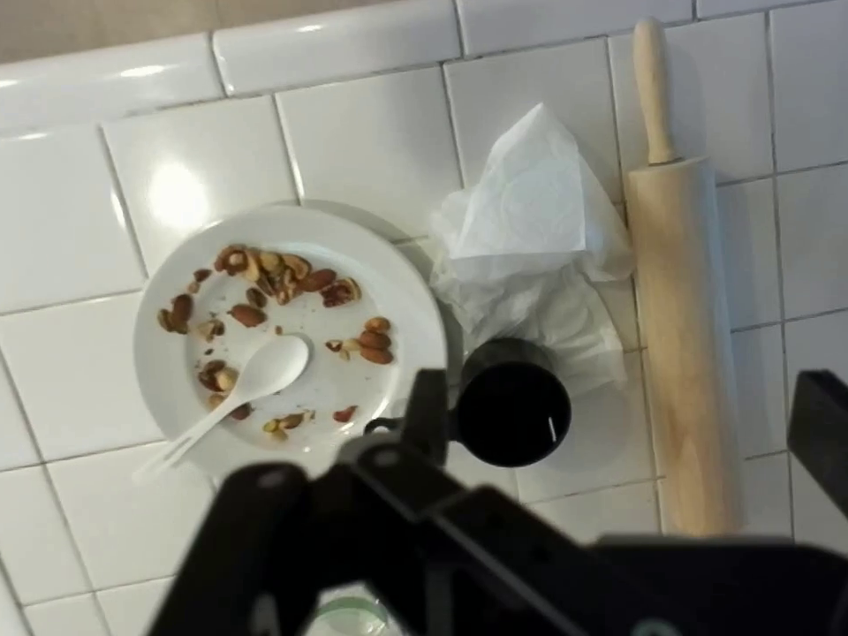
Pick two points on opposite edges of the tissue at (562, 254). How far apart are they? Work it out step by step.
Physical size ≈ 13.4 cm
Edges: (456, 317), (621, 220)
Size in pixels = √((621 − 456)² + (317 − 220)²) = 191 px
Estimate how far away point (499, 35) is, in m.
0.42
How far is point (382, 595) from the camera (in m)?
0.11
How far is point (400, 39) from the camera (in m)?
0.42
